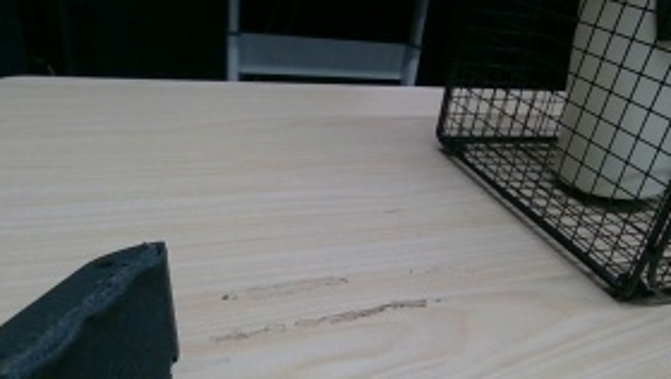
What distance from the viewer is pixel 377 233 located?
11.63 inches

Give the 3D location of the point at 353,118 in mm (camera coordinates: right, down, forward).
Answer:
(17, -62, 468)

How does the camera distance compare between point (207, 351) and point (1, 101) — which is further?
point (1, 101)

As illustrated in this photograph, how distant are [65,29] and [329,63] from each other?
87.9 centimetres

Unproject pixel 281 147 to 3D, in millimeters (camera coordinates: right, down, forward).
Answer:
(-39, -30, 394)

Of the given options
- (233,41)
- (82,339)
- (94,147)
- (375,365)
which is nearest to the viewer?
(82,339)

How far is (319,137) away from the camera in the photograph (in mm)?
421

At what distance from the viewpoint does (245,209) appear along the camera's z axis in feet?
1.006

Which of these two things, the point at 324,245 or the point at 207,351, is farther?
the point at 324,245

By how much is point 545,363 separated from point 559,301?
51mm

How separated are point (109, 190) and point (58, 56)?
4.482 feet

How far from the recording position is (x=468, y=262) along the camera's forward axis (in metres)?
0.276

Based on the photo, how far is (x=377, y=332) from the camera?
22.1 centimetres

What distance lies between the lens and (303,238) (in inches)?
11.17

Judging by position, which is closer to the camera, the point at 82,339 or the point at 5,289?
the point at 82,339

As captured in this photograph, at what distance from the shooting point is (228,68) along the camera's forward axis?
6.647ft

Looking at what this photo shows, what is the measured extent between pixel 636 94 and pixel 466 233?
14.9 centimetres

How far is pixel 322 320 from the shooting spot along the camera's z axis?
226 mm

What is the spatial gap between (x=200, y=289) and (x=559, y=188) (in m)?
0.268

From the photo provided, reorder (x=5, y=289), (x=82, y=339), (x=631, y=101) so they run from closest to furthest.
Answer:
1. (x=82, y=339)
2. (x=5, y=289)
3. (x=631, y=101)

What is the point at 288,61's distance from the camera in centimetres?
200.0

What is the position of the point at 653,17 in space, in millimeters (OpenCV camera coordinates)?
(195, -106, 310)
